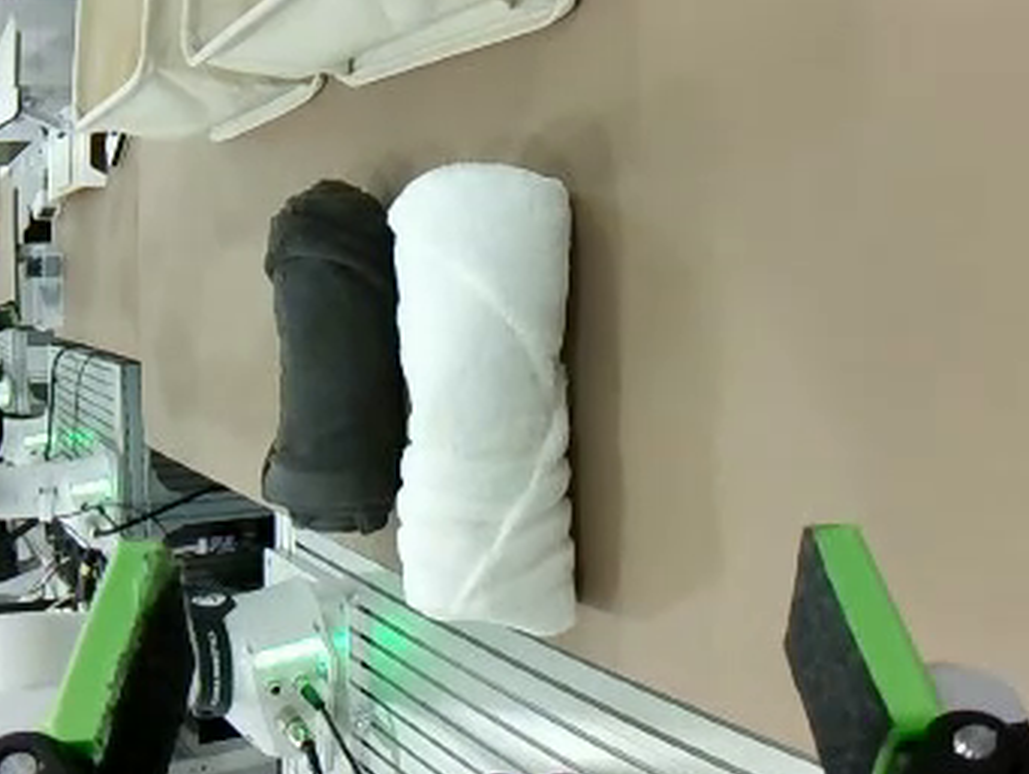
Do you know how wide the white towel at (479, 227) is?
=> 3 inches.
